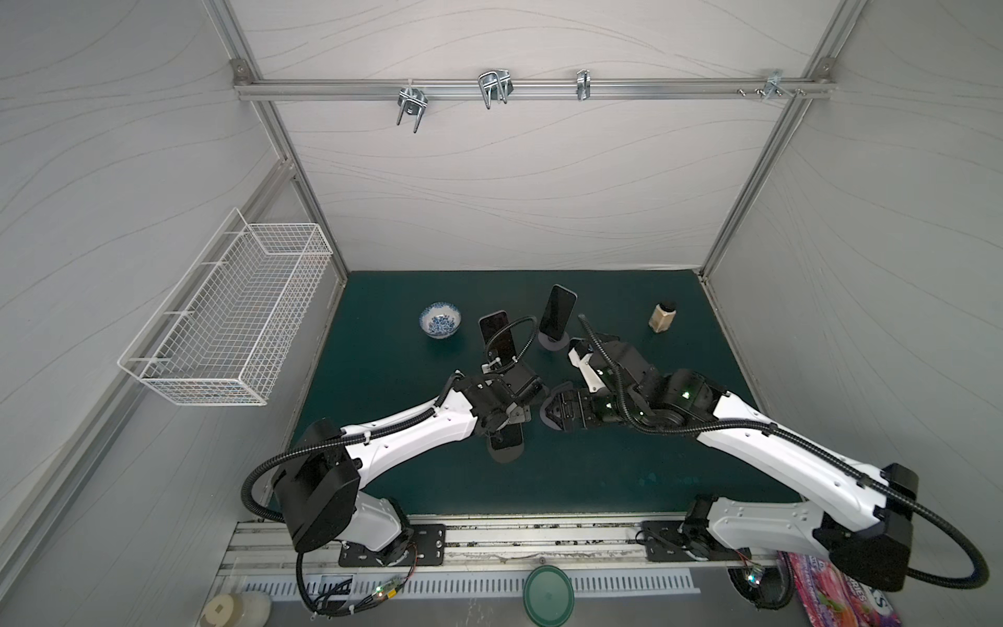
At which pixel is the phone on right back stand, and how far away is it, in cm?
(559, 305), 110.1 cm
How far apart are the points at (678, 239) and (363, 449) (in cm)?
108.1
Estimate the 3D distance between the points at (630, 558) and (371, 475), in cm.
57.7
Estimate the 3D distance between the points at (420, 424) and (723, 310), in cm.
107.9
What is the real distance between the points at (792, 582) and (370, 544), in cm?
76.0
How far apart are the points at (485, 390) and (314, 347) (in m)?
0.737
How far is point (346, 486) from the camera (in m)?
0.406
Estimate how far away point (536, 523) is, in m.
0.788
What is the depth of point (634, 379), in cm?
53.1
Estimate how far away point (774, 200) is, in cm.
94.8
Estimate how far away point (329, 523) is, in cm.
42.6
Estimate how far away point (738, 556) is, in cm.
73.8
